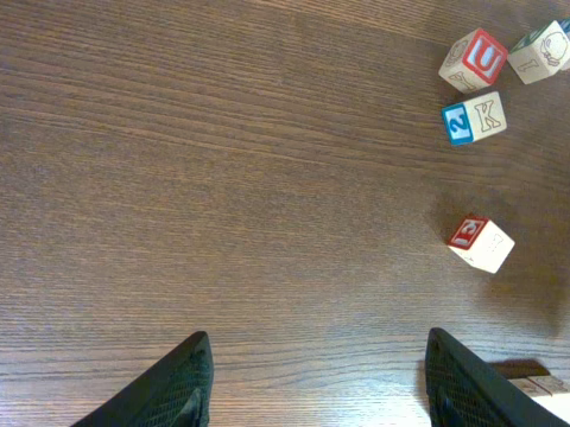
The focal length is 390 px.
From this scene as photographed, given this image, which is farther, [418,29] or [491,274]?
[491,274]

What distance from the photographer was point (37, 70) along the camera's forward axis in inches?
9.92

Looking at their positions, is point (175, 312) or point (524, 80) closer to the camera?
point (175, 312)

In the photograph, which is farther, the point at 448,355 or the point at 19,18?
the point at 19,18

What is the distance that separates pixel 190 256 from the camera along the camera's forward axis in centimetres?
27.3

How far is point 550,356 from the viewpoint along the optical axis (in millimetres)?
326

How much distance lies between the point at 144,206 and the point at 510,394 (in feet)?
0.808

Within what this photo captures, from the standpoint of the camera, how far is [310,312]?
0.946 ft

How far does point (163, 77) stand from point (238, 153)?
0.069m

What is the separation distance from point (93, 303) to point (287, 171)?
15.7 cm

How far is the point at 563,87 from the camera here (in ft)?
1.025

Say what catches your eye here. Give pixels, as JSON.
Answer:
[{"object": "pale cube", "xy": [549, 397]}]

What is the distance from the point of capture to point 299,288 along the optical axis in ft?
0.938

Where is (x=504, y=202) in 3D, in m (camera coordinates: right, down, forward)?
(0.185, -0.010, 0.309)

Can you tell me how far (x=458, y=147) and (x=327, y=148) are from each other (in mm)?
111

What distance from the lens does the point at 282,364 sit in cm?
28.7

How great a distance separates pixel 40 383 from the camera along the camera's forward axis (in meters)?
0.263

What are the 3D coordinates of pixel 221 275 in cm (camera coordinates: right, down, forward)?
(-4.4, 4.4, 27.7)
